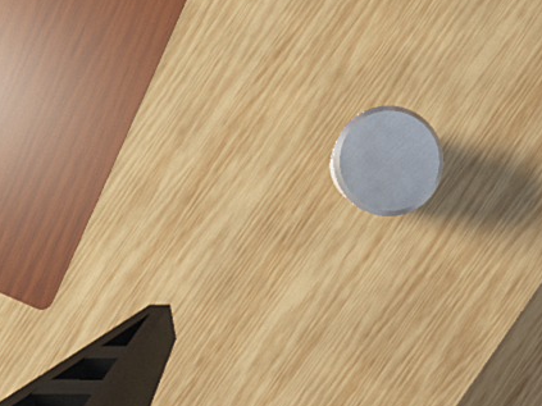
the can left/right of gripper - Right
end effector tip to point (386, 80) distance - 338mm
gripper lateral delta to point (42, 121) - 269mm left
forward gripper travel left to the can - 205mm
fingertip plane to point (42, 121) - 310mm
